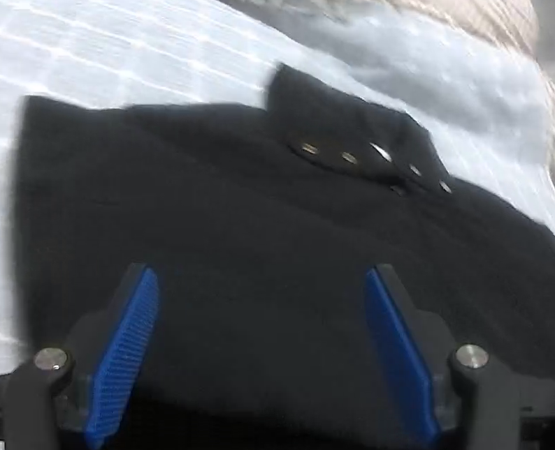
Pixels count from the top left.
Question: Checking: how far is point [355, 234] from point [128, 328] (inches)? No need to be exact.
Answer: Approx. 10 in.

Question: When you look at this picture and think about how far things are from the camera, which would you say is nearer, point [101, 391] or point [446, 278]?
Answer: Point [101, 391].

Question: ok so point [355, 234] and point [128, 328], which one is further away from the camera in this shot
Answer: Point [355, 234].

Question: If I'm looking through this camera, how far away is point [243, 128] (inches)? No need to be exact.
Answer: Approx. 14 in.

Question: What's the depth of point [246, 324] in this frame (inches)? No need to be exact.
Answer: Approx. 9 in.

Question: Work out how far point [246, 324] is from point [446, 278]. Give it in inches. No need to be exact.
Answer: Approx. 9 in.

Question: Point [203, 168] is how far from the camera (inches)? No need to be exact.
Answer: Approx. 12 in.

